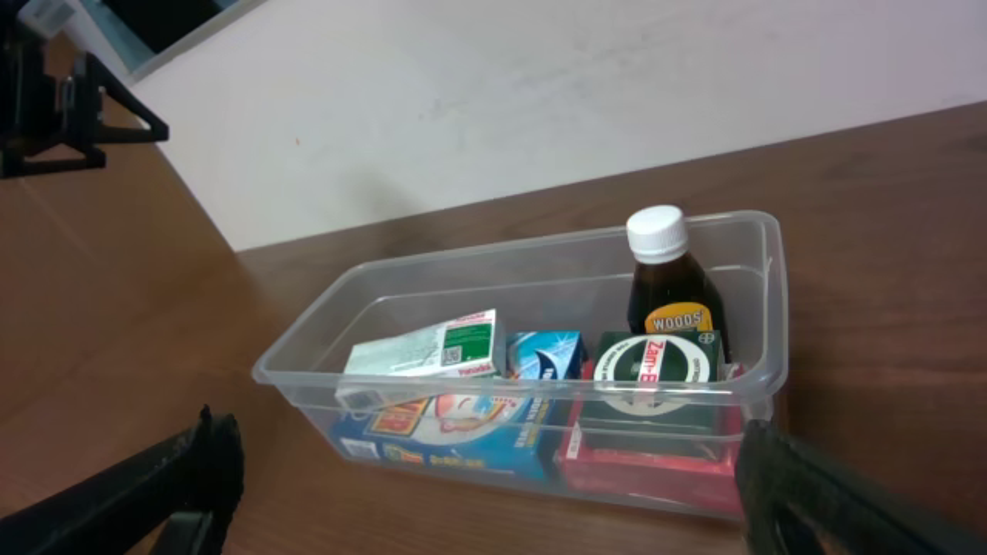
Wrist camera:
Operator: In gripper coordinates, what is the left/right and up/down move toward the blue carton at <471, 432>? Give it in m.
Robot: The gripper should go 0.011 m to the left and 0.130 m down.
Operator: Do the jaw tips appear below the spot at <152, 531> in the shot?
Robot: No.
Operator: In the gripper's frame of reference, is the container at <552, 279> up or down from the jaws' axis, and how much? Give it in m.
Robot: The TCP, moving up or down in gripper coordinates to center on the container at <552, 279>, needs to go 0.076 m down.
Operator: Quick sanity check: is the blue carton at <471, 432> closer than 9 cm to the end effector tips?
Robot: No.
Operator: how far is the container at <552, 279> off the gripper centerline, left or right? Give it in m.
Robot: It comes to 0.043 m to the right.
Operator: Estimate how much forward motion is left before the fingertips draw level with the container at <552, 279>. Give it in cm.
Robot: 24.5 cm ahead.
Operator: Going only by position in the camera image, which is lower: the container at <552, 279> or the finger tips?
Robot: In the camera image, the finger tips appear lower than the container at <552, 279>.
